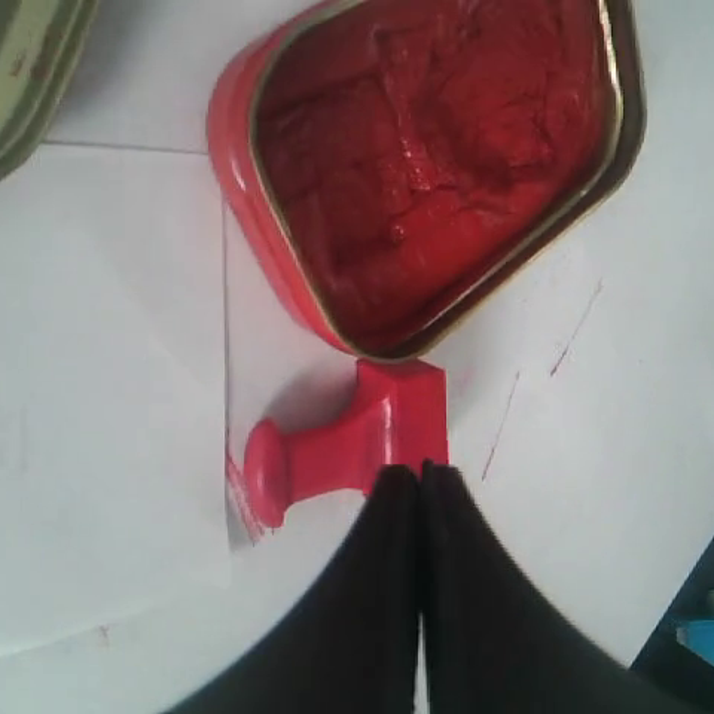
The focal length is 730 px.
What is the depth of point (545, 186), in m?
0.222
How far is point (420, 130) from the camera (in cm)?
19.1
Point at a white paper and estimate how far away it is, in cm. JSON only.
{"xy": [81, 353], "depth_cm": 15.5}
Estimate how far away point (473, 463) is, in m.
0.243
